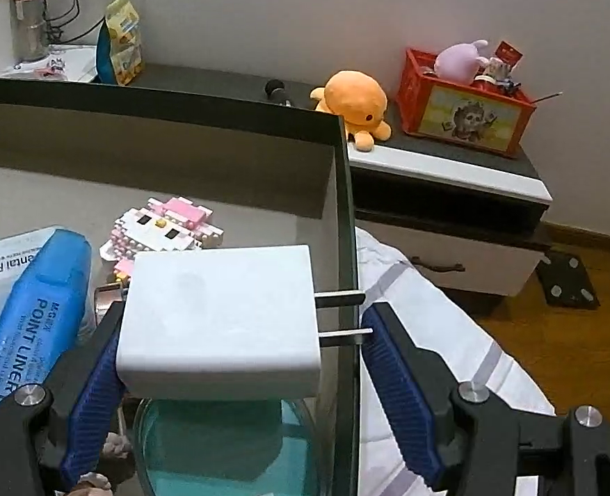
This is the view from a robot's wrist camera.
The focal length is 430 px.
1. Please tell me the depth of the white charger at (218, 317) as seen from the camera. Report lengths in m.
0.102 meters
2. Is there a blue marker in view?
Yes
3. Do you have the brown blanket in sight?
No
